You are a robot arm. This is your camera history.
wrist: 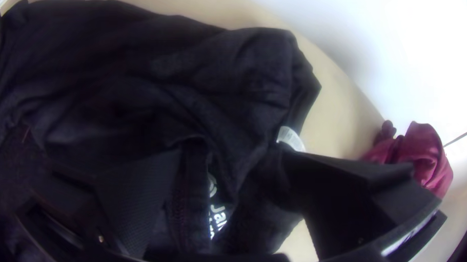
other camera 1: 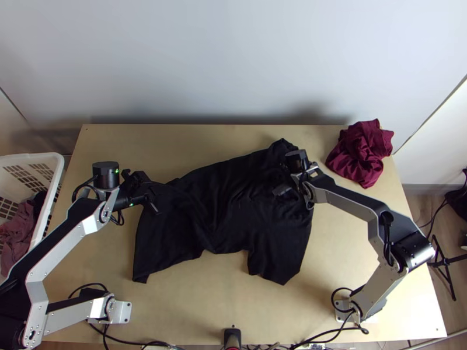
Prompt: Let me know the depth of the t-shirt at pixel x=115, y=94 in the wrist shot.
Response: 94 mm

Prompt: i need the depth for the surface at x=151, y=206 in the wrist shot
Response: 68 mm

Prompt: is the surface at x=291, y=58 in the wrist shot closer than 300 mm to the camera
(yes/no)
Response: Yes

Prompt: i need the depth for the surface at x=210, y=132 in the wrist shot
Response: 116 mm

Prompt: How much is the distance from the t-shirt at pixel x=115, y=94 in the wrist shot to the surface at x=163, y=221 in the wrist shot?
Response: 84 mm

